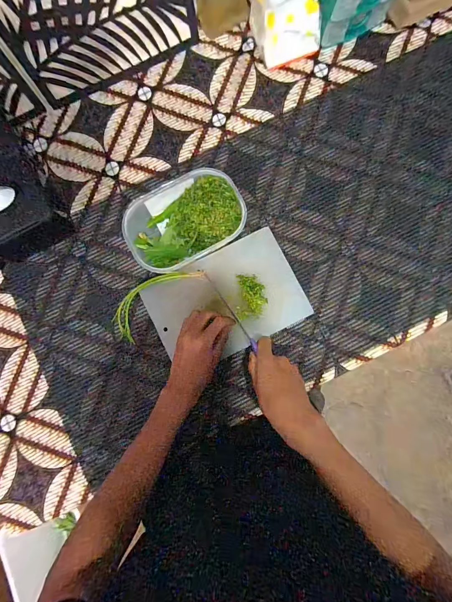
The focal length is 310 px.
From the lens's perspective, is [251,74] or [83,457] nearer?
[83,457]

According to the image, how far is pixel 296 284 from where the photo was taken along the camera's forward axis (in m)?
0.53

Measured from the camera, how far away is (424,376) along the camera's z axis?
4.603 feet

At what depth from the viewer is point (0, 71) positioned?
0.50 metres

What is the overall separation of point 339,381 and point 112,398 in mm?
1149

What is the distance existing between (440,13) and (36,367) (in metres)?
0.97

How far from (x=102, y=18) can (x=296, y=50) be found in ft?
1.09

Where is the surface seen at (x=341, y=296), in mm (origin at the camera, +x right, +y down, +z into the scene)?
(195, -7, 530)

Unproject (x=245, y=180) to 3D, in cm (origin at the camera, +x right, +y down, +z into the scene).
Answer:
(3.5, -21.3, 55.3)

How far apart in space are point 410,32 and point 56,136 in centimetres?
68.8

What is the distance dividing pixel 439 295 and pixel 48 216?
0.69 m

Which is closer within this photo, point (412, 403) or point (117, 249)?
point (117, 249)

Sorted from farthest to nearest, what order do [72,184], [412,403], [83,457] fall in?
[412,403]
[72,184]
[83,457]

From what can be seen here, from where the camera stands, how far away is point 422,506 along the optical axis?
4.493 feet

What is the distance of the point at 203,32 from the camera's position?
589 mm

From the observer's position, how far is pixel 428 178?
0.55m

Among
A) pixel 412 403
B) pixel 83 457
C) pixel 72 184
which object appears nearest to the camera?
pixel 83 457

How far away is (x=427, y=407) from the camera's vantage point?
139.7cm

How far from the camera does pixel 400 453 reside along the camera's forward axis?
4.558 ft

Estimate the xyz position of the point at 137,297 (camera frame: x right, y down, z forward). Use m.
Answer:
(-0.150, -0.006, 0.528)

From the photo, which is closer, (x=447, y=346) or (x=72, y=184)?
(x=72, y=184)

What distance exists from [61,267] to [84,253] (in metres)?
0.05

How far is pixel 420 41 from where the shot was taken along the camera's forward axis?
584 millimetres
